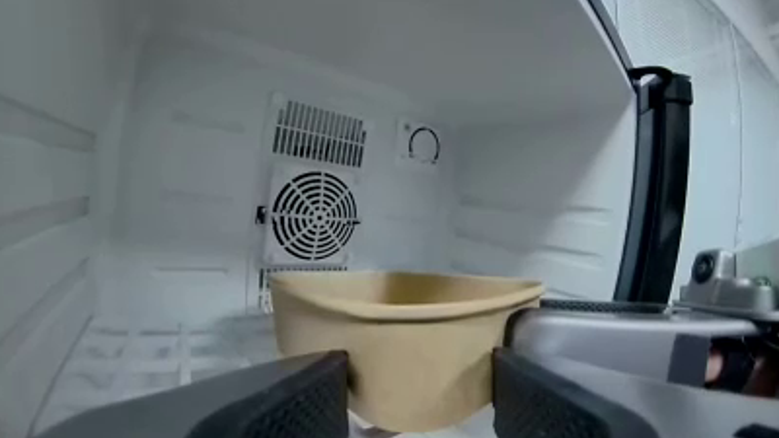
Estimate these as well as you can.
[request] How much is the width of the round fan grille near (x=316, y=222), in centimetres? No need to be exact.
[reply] 8 cm
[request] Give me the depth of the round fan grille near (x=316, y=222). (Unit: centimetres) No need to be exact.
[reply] 25 cm
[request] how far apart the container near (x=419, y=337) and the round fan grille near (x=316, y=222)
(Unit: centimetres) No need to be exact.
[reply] 19 cm
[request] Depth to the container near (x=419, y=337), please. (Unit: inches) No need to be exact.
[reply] 3 in
